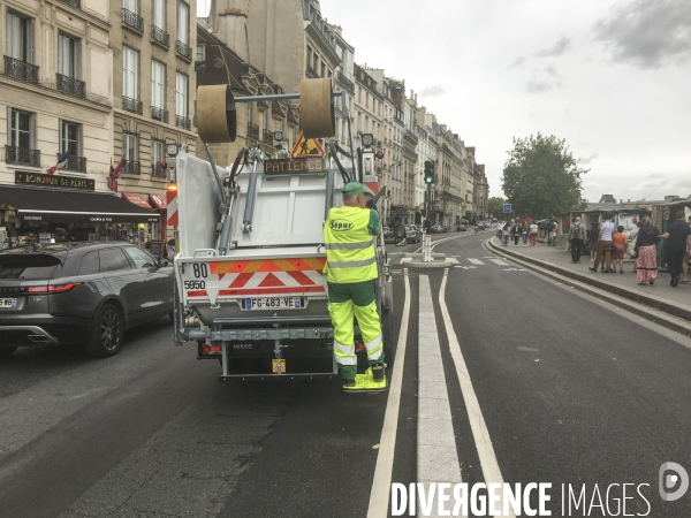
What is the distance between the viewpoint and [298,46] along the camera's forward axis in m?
42.0

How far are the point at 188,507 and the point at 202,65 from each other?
108 feet

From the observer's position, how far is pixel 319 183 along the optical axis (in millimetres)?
6090

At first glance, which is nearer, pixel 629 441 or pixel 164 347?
pixel 629 441

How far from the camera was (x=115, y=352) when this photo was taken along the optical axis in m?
7.56

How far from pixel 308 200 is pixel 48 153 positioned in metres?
16.9

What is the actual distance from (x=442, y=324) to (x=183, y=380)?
4450mm

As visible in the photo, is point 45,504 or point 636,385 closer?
point 45,504

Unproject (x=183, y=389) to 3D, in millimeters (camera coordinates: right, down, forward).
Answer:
(-1652, 1334, 5812)

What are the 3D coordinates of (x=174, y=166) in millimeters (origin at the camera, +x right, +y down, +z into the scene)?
(-1573, -853, 5238)

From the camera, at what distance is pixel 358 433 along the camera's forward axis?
444cm

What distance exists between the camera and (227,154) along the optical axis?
3091cm

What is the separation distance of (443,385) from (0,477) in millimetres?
3769

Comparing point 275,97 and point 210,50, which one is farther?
point 210,50

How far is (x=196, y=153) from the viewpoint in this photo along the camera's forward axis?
29.0 meters

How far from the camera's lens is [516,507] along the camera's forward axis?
10.9 feet

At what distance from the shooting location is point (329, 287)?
4.69 meters

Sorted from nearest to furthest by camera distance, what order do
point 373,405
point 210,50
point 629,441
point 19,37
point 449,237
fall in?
point 629,441
point 373,405
point 19,37
point 210,50
point 449,237

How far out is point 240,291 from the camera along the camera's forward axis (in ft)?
16.1

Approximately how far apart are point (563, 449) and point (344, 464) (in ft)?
5.22

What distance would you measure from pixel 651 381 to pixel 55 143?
19900 millimetres

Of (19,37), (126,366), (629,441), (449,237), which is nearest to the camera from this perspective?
(629,441)

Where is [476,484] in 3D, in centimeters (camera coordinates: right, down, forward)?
(81, 140, 355)
